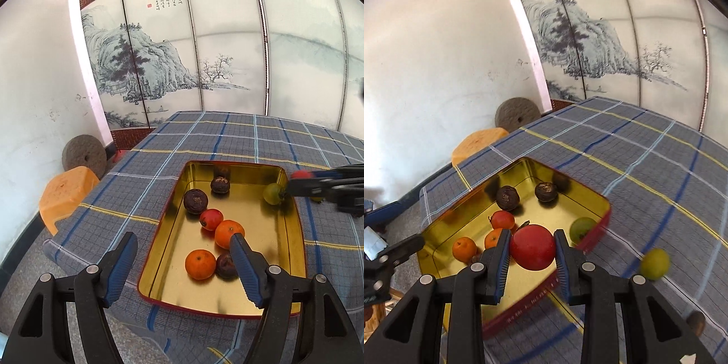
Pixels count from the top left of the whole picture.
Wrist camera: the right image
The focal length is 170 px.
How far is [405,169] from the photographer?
1191 mm

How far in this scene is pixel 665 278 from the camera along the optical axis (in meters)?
0.145

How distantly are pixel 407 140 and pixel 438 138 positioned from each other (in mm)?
297

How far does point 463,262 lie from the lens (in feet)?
0.658

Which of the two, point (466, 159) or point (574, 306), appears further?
point (466, 159)

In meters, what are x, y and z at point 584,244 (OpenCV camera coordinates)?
(0.040, 0.063, 0.164)

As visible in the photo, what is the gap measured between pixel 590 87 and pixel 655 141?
3.484 feet

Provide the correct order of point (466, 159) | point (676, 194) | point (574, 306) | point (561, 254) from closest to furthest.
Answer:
point (561, 254), point (574, 306), point (676, 194), point (466, 159)

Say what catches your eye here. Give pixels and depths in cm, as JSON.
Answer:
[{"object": "red apple", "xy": [533, 247], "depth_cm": 9.9}, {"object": "green fruit", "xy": [582, 228], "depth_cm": 18.9}, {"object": "tablecloth", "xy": [673, 182], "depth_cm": 24.3}, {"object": "yellow-green fruit", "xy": [654, 264], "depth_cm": 14.0}]

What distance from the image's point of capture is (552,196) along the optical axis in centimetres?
26.0

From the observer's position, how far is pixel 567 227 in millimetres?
231

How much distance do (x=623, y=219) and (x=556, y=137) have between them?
26.5 cm

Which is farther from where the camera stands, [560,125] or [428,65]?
[428,65]

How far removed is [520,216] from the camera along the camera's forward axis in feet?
0.859

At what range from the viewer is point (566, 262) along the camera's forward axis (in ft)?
0.267

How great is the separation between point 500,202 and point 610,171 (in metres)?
0.196

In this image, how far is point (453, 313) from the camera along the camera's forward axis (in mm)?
43

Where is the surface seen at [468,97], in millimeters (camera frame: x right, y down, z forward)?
(-662, -756, 1267)
